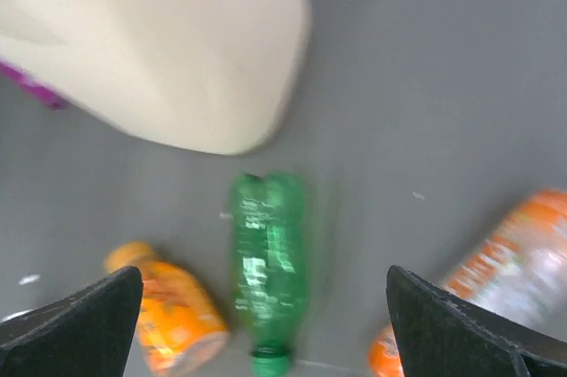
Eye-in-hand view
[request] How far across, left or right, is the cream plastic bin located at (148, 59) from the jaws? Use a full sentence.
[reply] To line the gripper up with the cream plastic bin located at (148, 59), it needs to move 6.3 centimeters left.
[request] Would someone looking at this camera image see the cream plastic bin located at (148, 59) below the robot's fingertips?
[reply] No.
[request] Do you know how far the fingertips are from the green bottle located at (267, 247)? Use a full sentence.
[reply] Measured at the fingertips, my distance to the green bottle located at (267, 247) is 16.0 centimeters.
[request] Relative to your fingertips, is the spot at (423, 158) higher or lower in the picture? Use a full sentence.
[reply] In the picture, the spot at (423, 158) appears higher than the fingertips.
